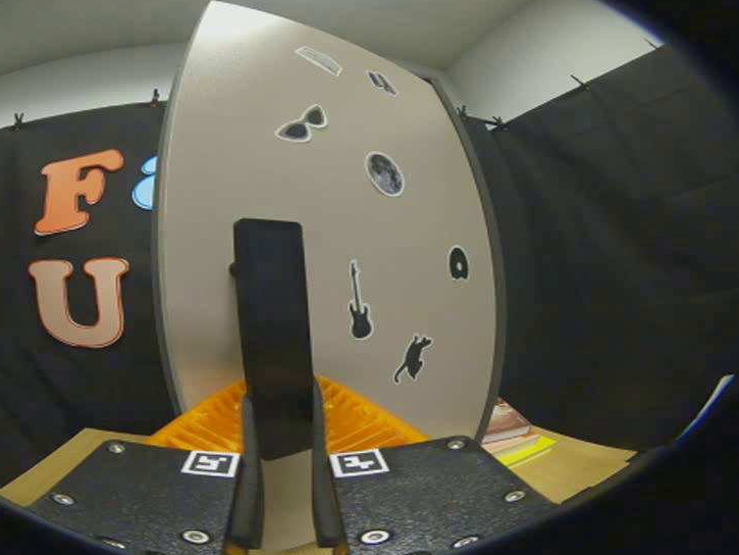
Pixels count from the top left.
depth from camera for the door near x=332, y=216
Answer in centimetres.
About 20.3cm from the camera.
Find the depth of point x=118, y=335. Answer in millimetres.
Somewhere near 647mm.
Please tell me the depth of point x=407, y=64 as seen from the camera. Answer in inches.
Depth: 94.6in.
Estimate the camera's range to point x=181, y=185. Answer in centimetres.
The camera is 13.6cm from point x=181, y=185.
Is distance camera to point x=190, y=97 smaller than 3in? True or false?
False.
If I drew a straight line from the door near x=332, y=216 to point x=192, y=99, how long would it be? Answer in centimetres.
Straight line: 12.4cm.
